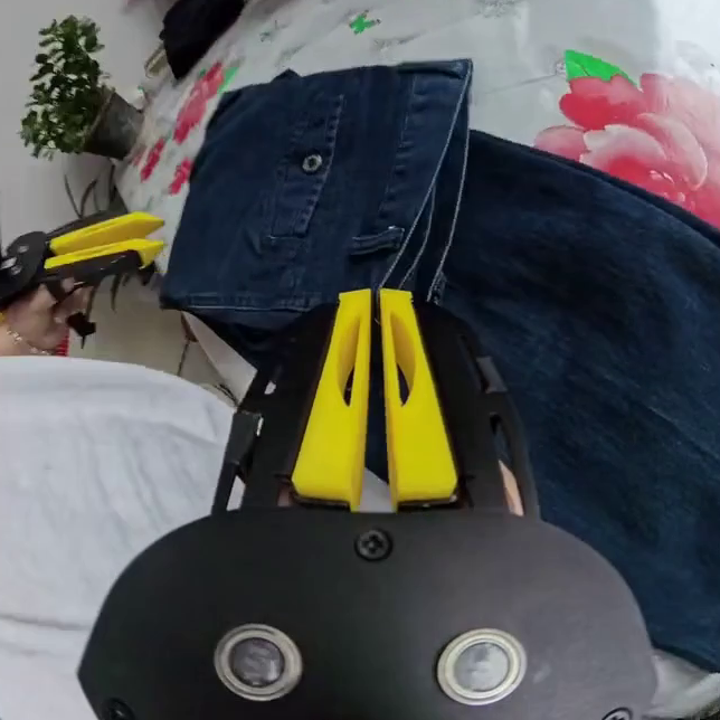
Prompt: What's the camera depth reading for the spot at (519, 394) (cm)?
Response: 20.3 centimeters

Prompt: What depth does the camera see the spot at (564, 219) at (cm)?
Response: 17.3 centimeters

Prompt: How far from the camera would you say the spot at (575, 247) is (cm)?
Response: 17.2 centimeters

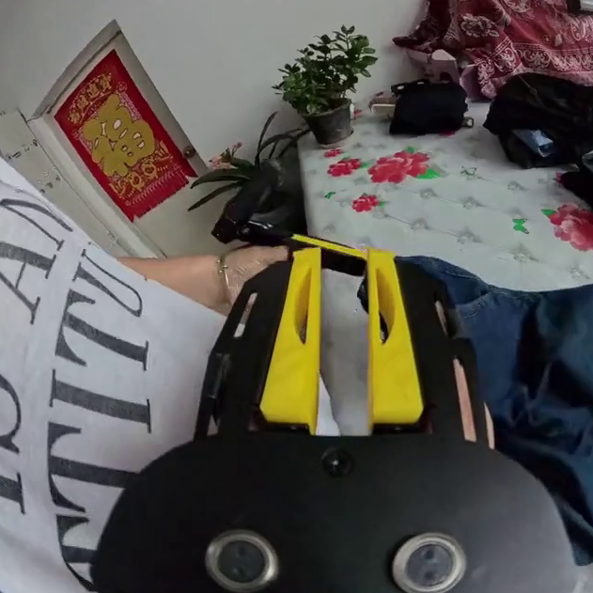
Prompt: What's the camera depth reading for the spot at (256, 453) (cm)?
Response: 5.3 centimeters

Prompt: What depth does the camera see the spot at (142, 151) at (cm)?
Response: 159.4 centimeters

Prompt: How far from the camera would you say the spot at (288, 33) is (cm)?
Response: 101.0 centimeters

